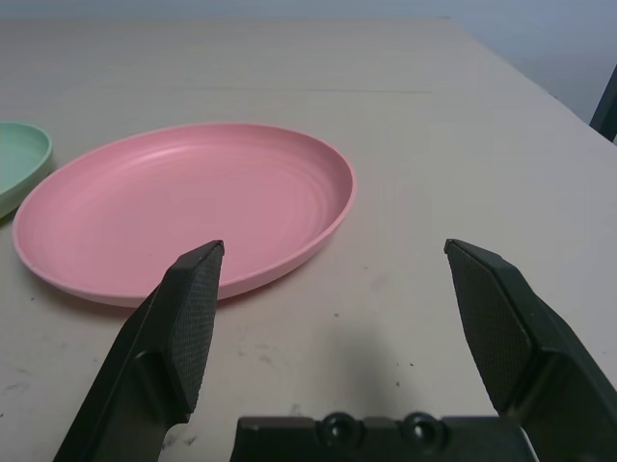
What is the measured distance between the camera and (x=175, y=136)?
12.15 inches

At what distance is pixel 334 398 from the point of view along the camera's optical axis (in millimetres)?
143

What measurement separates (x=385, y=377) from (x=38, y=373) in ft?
0.46

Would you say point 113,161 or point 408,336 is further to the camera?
point 113,161

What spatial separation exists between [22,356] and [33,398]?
24mm

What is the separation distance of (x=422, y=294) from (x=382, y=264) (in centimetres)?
2.7

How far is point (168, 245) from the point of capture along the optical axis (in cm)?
20.9

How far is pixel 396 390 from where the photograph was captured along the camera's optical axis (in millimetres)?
146

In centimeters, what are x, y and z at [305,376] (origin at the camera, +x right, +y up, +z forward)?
(0.1, -5.8, 15.1)

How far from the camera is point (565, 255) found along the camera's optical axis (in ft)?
0.68

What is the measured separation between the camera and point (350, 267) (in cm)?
20.1

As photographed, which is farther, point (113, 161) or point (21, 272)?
point (113, 161)

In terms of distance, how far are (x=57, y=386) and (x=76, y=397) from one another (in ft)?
0.04

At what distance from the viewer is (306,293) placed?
0.612 ft

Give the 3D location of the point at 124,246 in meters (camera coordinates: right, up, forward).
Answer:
(-0.099, -0.009, 0.210)

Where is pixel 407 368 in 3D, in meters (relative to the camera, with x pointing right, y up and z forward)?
(0.042, -0.056, 0.153)

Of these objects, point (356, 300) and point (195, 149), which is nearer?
point (356, 300)

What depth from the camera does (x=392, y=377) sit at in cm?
15.0

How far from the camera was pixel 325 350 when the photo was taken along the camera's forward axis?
16.0 centimetres

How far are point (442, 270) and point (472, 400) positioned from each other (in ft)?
0.23

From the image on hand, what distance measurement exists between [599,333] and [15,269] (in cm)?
28.8
